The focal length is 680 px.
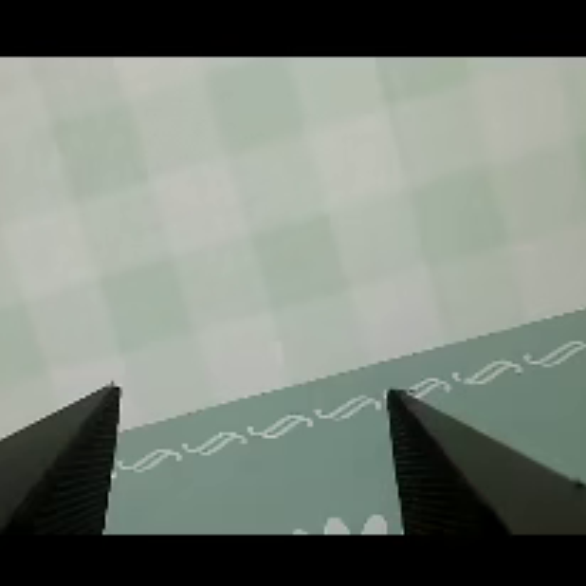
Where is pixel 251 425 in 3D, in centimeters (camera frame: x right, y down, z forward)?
(-2.1, 6.7, 34.2)

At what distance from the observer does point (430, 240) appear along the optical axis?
33.1 centimetres

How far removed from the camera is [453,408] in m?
0.338

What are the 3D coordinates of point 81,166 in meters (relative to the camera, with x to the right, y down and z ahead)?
(-0.103, -0.062, 0.331)

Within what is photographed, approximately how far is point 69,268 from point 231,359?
93 mm

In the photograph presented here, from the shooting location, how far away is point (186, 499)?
348 mm

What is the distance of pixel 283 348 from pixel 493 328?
0.102 metres

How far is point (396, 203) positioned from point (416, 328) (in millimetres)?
61

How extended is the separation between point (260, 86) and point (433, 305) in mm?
134

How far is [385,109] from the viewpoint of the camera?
325 mm

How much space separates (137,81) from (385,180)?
12.7 centimetres

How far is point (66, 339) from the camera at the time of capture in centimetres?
34.0

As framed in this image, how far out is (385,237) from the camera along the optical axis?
0.331m

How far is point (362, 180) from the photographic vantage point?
32.8cm

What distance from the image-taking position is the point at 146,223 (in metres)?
0.333

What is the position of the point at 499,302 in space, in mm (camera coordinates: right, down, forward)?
(99, 5, 333)

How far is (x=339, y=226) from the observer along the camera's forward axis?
0.331 m
